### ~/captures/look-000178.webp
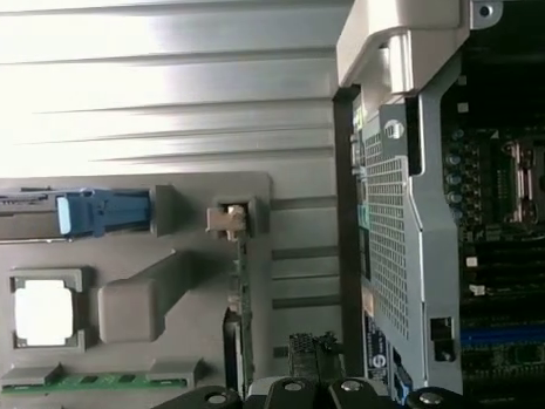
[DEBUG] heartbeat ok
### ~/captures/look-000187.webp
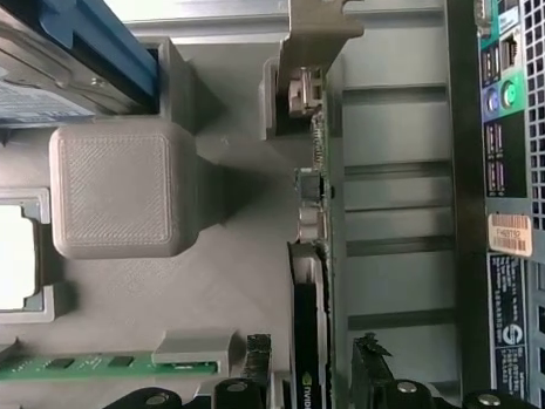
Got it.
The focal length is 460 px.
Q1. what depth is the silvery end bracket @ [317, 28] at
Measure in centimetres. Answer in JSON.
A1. {"value_cm": 11.6}

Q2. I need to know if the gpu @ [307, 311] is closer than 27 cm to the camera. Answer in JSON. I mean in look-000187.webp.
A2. {"value": true}

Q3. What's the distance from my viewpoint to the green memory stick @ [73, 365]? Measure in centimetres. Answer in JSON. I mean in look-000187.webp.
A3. {"value_cm": 22.4}

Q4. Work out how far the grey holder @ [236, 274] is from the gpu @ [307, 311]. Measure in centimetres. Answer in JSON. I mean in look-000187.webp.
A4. {"value_cm": 8.3}

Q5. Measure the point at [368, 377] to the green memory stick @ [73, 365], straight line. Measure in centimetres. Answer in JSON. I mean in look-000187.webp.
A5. {"value_cm": 16.5}

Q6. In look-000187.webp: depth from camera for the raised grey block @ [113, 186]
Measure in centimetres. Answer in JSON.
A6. {"value_cm": 9.7}

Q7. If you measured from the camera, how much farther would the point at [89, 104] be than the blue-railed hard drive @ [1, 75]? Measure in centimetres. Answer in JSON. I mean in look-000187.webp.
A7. {"value_cm": 4.1}

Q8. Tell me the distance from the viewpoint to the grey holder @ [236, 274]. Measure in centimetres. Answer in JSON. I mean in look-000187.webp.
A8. {"value_cm": 23.9}

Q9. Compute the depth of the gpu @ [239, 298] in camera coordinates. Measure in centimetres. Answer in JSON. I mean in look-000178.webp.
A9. {"value_cm": 28.9}

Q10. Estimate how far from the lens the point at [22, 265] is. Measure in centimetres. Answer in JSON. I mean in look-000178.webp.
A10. {"value_cm": 36.6}

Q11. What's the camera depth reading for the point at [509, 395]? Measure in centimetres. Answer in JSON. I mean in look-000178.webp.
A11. {"value_cm": 35.0}

